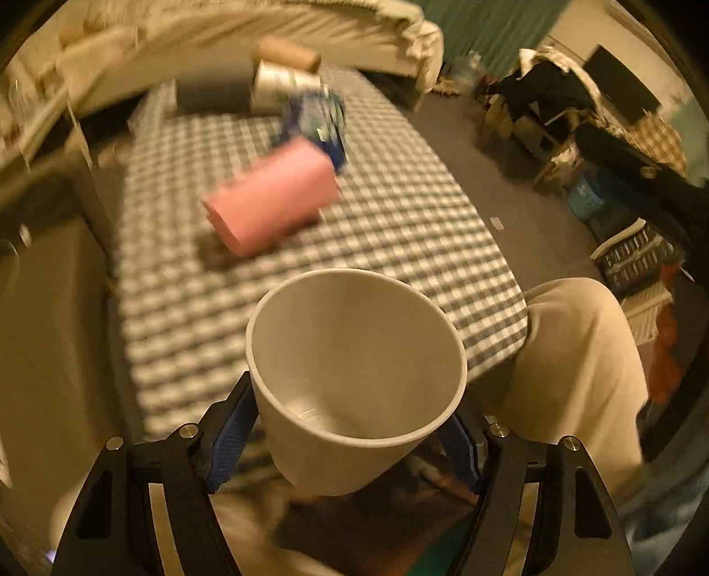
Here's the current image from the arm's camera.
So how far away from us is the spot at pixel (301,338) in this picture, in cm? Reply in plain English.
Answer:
The spot at pixel (301,338) lies at roughly 11.9cm from the camera.
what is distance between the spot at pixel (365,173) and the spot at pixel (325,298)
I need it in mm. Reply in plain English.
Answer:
Measured in 3D, the distance from the spot at pixel (365,173) to the spot at pixel (325,298) is 223mm.
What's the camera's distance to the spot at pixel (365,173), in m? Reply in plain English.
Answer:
The spot at pixel (365,173) is at a depth of 0.292m.
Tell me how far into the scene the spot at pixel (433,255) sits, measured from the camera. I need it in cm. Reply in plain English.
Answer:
In this image, the depth of the spot at pixel (433,255) is roughly 26.7cm.
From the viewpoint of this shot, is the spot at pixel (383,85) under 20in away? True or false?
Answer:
False
